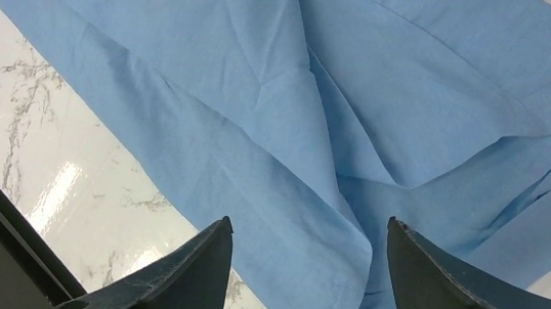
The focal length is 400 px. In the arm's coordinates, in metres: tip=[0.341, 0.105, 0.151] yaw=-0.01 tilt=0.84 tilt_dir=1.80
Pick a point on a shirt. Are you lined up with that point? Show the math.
Shirt: pixel (346, 84)
Where the gripper would land if lowered vertically: (358, 196)
Error right in the picture ≈ -0.009 m
Error up in the picture ≈ 0.077 m
Picture right, in the arm's axes = (cos(yaw), sin(yaw)) = (cos(-0.01), sin(-0.01)) = (1.000, -0.010)
Picture up, in the arm's axes = (-sin(yaw), cos(yaw)) = (0.010, 1.000)
Move = error right · picture right + error up · picture up = -0.009 · (1.000, -0.010) + 0.077 · (0.010, 1.000) = (-0.008, 0.077) m
New position = tip + move = (0.341, 0.105) + (-0.008, 0.077) = (0.333, 0.182) m
Length of the move = √((-0.008)² + 0.077²) = 0.077 m
Lined up (within 0.02 m)? 0.077 ≥ 0.02, so no
